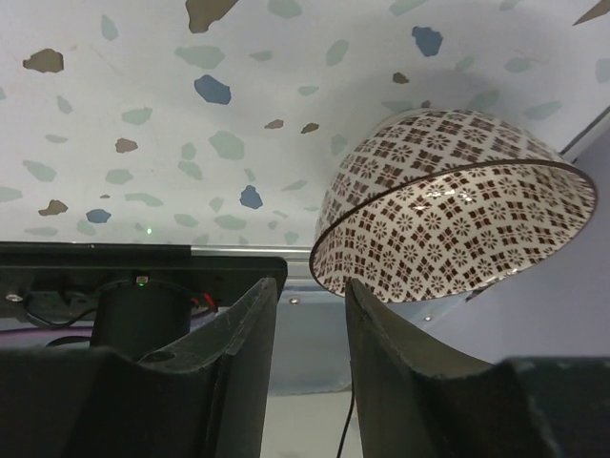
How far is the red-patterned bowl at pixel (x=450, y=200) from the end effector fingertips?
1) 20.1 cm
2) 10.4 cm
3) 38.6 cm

2

